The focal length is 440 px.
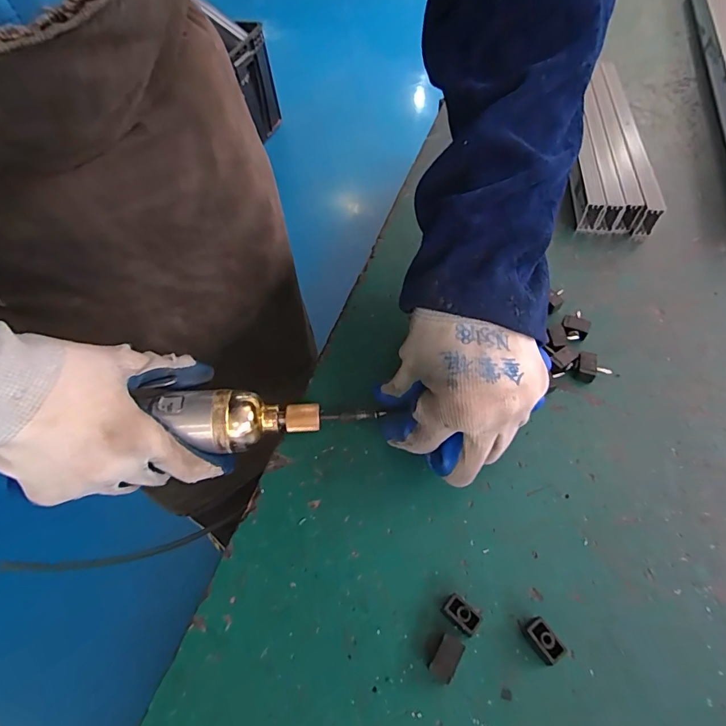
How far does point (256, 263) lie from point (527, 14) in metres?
0.340

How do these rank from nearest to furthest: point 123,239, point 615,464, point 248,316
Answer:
point 615,464 → point 123,239 → point 248,316

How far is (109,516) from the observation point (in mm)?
1197

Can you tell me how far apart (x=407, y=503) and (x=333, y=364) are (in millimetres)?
114

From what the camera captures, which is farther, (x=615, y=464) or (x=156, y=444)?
(x=615, y=464)

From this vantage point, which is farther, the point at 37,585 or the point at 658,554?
the point at 37,585

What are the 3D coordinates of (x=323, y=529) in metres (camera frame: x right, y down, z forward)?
(-0.023, 0.099, 0.260)

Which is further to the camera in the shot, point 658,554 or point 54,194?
point 54,194

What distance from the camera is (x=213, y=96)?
0.353m

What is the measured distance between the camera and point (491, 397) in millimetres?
211

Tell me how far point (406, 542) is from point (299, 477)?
0.077m

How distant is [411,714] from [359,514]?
0.098 m

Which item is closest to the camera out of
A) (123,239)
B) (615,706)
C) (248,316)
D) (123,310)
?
(615,706)

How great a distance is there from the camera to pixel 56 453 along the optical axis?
229 millimetres

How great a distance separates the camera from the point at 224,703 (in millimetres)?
215

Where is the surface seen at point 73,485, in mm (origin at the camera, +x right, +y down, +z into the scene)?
(-156, 66, 237)

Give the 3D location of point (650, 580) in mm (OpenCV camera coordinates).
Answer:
(157, 119, 236)

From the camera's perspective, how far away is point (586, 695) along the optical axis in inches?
8.22

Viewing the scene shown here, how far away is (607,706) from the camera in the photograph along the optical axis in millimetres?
206

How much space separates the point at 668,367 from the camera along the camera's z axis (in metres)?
0.310

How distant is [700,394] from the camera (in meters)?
0.297

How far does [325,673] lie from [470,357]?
0.175 meters

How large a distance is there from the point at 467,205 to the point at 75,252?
0.308 meters
